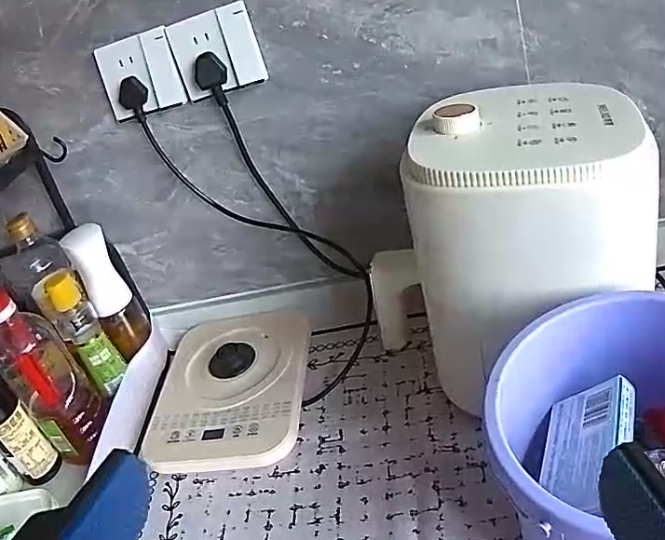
How far is the point at (634, 96) from where the picture was taken?
[1] 53.5 cm
[2] 85.8 cm
[3] 33.3 cm
[4] 137.6 cm
Answer: 1
Quick one: depth of the point at (280, 118)?
[1] 103.3 cm
[2] 58.5 cm
Answer: 2
Is the point at (167, 459) further back in the scene than the point at (577, 159)?
[1] Yes
[2] No
Answer: 1
Estimate the camera's range to the point at (158, 456).
[1] 54.6 cm
[2] 26.1 cm
Answer: 1
Now determine: the point at (409, 82) or the point at (651, 202), which is farther from the camera?
[1] the point at (409, 82)
[2] the point at (651, 202)
Answer: 1
What distance separates the point at (634, 96) from the point at (651, 202)?
[1] 3.8 cm
[2] 23.6 cm
[3] 6.9 cm
[4] 12.8 cm
Answer: 2
